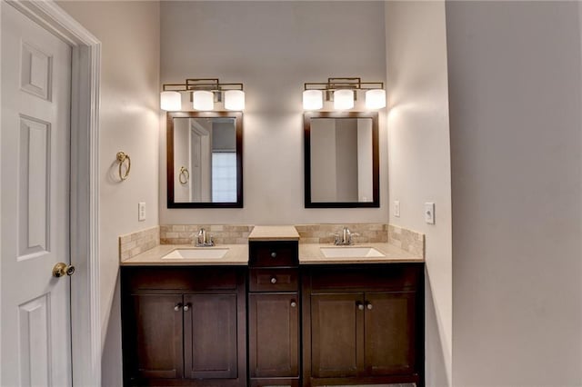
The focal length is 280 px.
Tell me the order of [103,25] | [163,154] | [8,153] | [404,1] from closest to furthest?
[8,153]
[103,25]
[404,1]
[163,154]

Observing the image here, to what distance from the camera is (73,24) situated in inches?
52.0

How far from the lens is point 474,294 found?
1.41 m

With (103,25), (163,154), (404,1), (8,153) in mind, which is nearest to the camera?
(8,153)

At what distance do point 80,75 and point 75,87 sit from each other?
0.07m

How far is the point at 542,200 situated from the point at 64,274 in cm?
238

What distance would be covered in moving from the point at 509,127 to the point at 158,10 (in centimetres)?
256

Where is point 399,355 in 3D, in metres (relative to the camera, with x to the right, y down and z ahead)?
(0.67, 1.01, 1.75)

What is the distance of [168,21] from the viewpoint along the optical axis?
7.43 feet

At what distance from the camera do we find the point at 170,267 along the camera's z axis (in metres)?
1.71

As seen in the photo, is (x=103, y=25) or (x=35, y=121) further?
(x=103, y=25)

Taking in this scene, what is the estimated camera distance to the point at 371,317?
1.74 metres

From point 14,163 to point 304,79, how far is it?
73.7 inches

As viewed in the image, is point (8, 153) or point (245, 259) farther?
point (245, 259)

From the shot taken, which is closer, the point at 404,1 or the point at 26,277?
the point at 26,277

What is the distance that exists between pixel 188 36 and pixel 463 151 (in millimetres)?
2167

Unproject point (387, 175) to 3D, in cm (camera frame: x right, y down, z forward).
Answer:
(79, -14, 230)

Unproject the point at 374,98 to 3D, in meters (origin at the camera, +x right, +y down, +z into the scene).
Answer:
(0.65, -0.74, 2.20)

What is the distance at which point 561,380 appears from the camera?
1406mm

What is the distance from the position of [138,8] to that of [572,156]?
8.90 ft

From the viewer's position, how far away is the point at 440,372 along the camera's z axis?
5.04 feet

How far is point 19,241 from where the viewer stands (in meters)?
1.17

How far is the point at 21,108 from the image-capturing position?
1.16 meters
